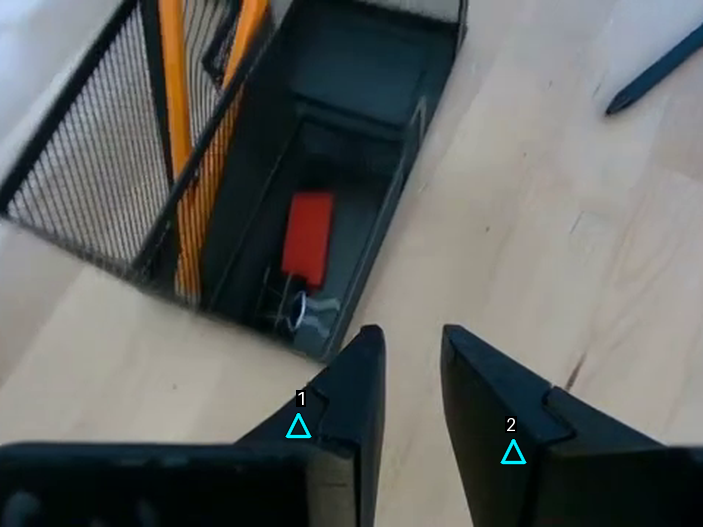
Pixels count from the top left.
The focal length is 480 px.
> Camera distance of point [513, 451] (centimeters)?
5.9
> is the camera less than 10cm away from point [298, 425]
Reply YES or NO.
YES.
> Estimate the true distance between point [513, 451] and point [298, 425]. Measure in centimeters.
2.8
